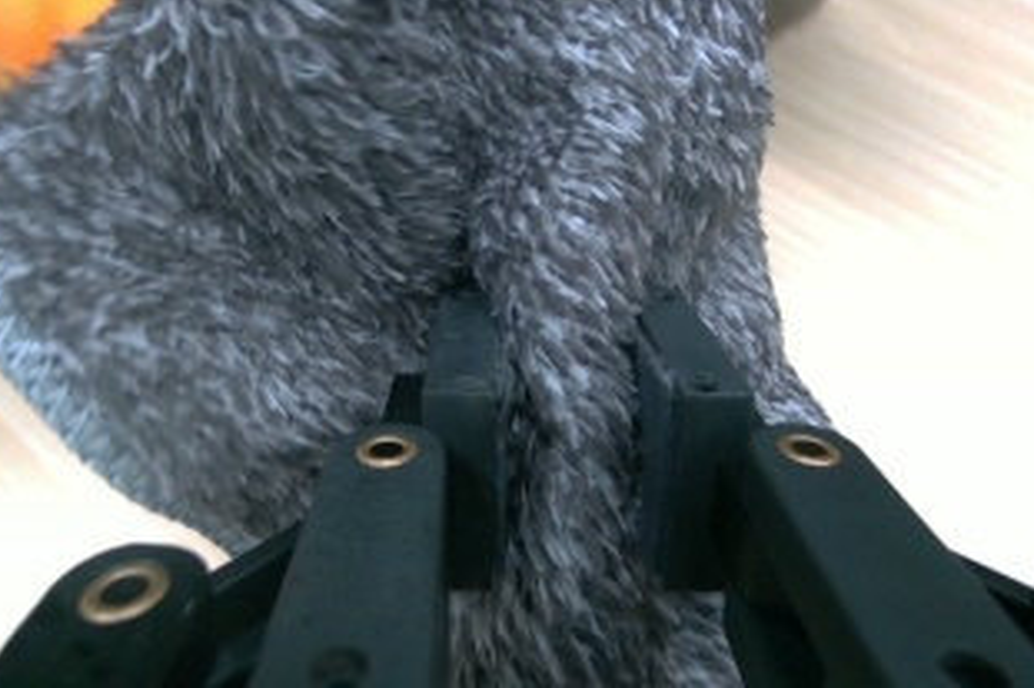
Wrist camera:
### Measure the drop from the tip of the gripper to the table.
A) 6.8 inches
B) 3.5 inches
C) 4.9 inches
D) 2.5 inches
B) 3.5 inches

